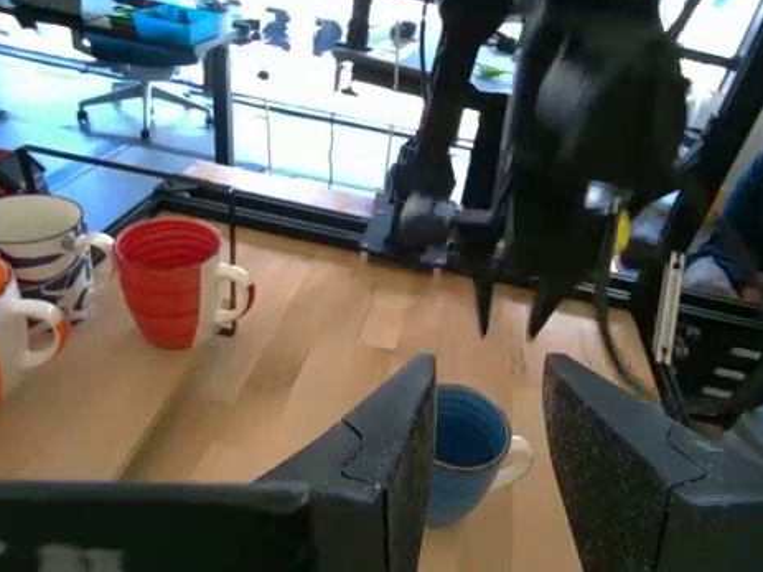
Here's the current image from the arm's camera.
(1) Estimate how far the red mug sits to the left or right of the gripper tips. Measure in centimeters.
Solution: left by 23.4 centimeters
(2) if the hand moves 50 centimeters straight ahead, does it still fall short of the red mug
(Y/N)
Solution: N
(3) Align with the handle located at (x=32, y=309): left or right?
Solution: left
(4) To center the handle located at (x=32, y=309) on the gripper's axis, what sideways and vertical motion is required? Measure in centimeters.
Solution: left by 31.8 centimeters and down by 10.1 centimeters
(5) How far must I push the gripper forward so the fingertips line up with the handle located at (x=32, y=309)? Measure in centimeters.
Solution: about 26.9 centimeters
